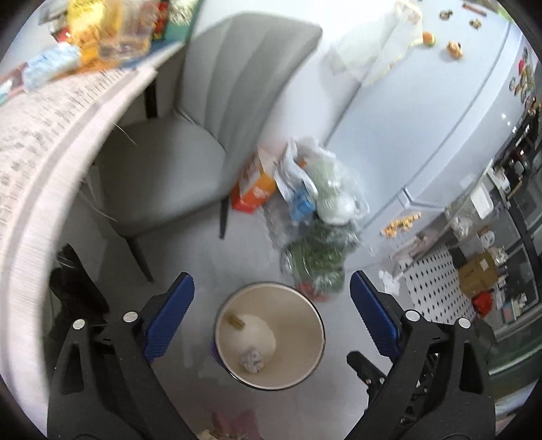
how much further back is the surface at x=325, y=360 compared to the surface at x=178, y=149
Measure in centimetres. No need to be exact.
20

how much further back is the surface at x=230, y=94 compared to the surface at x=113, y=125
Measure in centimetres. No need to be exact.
41

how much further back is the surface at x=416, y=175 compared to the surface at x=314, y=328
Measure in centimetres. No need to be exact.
12

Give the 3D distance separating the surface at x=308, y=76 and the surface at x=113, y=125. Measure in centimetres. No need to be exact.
81

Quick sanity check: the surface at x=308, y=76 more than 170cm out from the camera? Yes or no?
No

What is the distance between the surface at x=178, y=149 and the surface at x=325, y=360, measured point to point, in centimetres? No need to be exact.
104

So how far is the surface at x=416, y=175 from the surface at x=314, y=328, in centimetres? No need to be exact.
56

